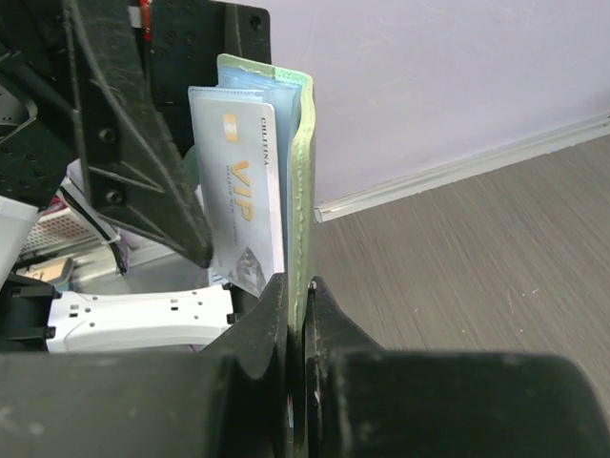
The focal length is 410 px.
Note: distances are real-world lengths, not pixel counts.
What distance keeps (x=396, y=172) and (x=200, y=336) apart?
0.53m

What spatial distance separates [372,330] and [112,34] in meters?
0.51

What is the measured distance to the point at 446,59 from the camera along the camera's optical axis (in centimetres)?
66.3

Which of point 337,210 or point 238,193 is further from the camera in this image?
point 337,210

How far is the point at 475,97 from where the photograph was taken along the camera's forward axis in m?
0.73

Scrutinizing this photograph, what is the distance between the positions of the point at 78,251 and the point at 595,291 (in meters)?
0.89

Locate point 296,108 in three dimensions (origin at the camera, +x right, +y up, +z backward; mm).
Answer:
(-3, 40, -136)

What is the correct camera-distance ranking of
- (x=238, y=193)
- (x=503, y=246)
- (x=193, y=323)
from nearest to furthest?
1. (x=238, y=193)
2. (x=193, y=323)
3. (x=503, y=246)

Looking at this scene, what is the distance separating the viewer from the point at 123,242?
2.574ft

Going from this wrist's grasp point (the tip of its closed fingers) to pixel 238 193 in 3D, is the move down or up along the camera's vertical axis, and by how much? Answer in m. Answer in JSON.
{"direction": "up", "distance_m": 0.035}

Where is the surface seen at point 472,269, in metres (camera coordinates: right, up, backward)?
(0.251, -0.061, -0.615)

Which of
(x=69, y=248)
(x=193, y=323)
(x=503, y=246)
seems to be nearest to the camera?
(x=193, y=323)

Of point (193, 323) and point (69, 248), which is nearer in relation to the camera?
point (193, 323)

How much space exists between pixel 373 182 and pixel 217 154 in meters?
0.69

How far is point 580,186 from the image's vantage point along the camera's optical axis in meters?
0.67

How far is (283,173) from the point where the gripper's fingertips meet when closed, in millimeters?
40

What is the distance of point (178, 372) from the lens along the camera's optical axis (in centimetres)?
3.3

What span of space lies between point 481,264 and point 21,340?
58.9 cm

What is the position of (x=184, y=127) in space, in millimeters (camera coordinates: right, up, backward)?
(-61, 51, -209)

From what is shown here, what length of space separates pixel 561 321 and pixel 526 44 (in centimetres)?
44.2

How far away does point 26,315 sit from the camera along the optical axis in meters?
0.41

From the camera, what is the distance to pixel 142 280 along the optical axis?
753 mm

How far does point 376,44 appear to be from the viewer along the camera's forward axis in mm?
623

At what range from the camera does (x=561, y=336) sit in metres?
0.53

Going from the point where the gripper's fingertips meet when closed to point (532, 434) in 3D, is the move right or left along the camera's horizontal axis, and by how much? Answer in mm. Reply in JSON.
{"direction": "right", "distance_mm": 20}

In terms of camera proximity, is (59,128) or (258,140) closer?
(258,140)

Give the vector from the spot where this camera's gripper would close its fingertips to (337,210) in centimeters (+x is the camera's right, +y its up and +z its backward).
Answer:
(6.6, 5.5, -63.7)
